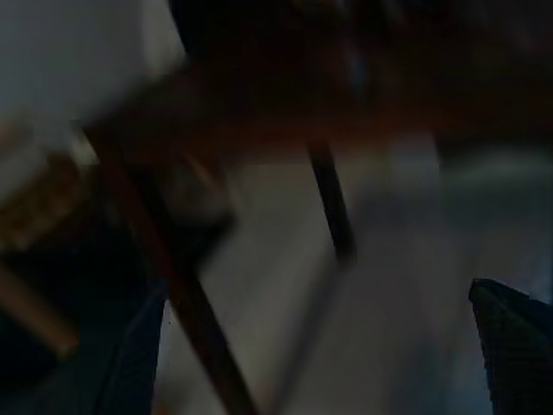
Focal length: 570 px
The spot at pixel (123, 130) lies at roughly 743 mm from the camera.
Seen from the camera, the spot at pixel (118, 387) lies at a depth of 78 mm.
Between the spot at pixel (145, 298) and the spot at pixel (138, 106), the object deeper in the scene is the spot at pixel (138, 106).
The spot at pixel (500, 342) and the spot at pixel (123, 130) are 699 mm apart.
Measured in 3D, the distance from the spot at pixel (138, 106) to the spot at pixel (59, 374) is 764 mm.
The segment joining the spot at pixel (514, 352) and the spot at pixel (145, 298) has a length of 62 mm.
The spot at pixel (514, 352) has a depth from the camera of 93 mm.
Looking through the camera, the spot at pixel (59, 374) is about 76 mm away.
